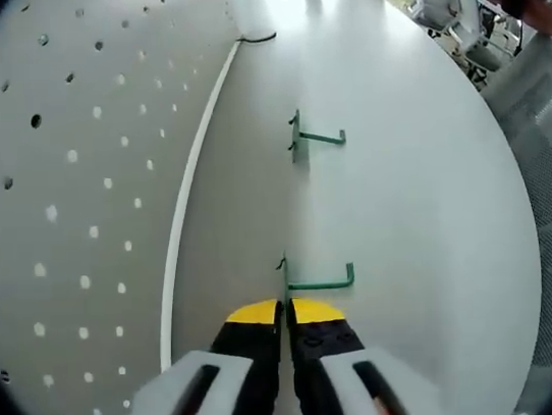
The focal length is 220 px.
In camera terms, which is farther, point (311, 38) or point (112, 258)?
point (311, 38)

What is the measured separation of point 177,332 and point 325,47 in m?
0.34

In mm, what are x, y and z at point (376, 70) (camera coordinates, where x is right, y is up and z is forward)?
(116, 157, 193)

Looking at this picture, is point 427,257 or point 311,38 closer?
point 427,257

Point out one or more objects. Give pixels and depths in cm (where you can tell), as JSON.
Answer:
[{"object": "white table", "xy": [421, 215], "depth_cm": 12.9}, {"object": "white pegboard mounting plate", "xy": [74, 185]}, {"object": "black cable", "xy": [257, 41]}]

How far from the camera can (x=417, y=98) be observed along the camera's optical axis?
0.17 metres

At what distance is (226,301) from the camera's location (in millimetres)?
128

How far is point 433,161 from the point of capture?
142mm

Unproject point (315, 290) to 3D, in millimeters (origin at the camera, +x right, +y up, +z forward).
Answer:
(24, -51, 124)

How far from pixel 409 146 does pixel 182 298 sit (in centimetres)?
21.2

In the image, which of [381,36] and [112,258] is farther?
[381,36]

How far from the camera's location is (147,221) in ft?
0.38

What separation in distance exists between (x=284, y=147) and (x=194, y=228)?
9.4cm

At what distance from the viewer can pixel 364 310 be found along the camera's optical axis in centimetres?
11.4

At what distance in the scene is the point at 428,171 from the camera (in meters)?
0.14

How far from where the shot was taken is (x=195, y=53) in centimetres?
15.1

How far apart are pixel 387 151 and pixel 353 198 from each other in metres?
0.05

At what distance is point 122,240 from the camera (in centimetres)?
9.5
